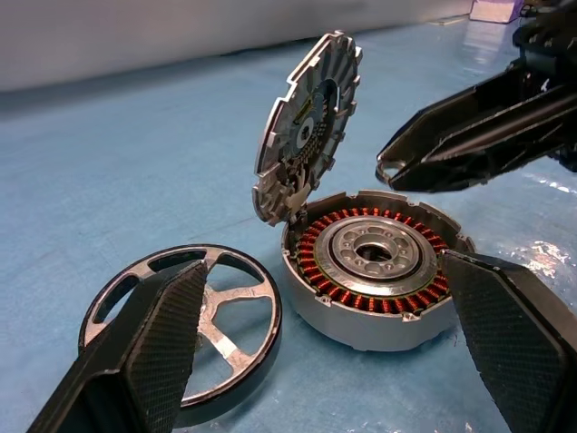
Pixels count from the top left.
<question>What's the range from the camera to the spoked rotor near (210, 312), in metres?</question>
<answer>The spoked rotor near (210, 312) appears at a camera distance of 0.139m.</answer>
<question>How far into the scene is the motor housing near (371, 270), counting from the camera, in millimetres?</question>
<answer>The depth of the motor housing near (371, 270) is 160mm.</answer>
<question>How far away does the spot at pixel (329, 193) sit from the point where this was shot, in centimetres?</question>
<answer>Looking through the camera, the spot at pixel (329, 193) is about 24.6cm away.</answer>
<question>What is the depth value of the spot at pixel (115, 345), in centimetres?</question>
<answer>In camera coordinates, the spot at pixel (115, 345) has a depth of 6.4cm.</answer>
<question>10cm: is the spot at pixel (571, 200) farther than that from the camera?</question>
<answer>Yes.</answer>
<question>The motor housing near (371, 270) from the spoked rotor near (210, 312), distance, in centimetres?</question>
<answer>Measured in 3D, the distance from the motor housing near (371, 270) to the spoked rotor near (210, 312) is 7.3cm.</answer>
